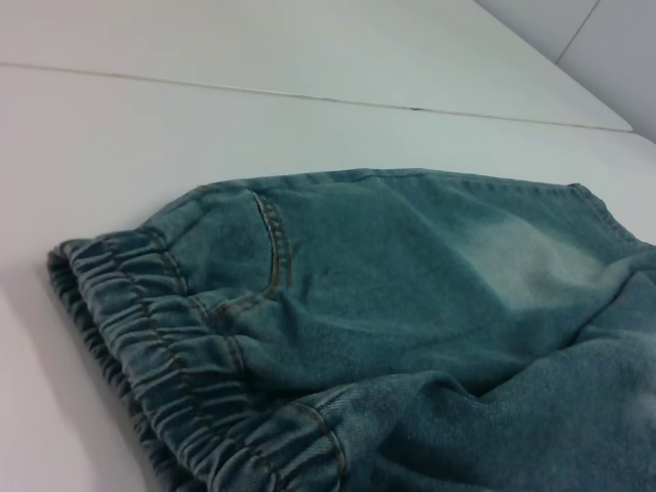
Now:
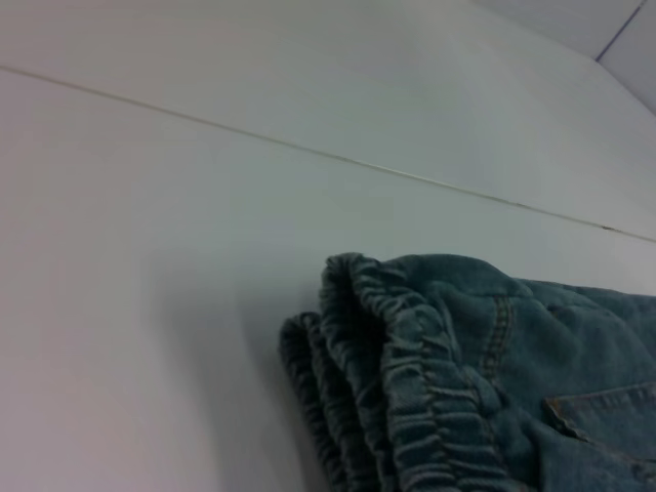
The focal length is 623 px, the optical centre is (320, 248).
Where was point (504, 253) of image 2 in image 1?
[313, 150]
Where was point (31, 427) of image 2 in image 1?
out of view
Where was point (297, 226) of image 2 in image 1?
[75, 157]
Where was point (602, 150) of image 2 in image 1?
[413, 36]
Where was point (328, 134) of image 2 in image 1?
[108, 57]
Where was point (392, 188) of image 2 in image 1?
[187, 103]
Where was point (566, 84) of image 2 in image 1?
out of view
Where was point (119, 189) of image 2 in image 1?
out of view
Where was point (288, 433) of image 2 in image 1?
[76, 362]
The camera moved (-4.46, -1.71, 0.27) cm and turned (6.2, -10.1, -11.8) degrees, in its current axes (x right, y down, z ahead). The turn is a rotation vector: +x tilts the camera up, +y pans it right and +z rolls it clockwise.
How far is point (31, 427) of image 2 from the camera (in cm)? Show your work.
In image 1: out of view, so can't triangulate
Depth by eye ≈ 19.1 cm
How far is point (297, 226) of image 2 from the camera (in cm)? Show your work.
In image 1: (75, 157)
Lens distortion: small
Without the rotation = (75, 157) rotated by (-6.2, 10.1, 11.8) degrees = (212, 193)
Shift in x = 212 - 297 = -85 px
Pixels from centre = 212 - 320 = -108 px
Depth = (focal length · move right - pixels from centre · move ahead) / shift = (623 · (-4.46) - (-108) · 0.27) / (-85) = (-2778.58 - (-29.16)) / (-85) = -2749.42 / (-85) = 32.3 cm
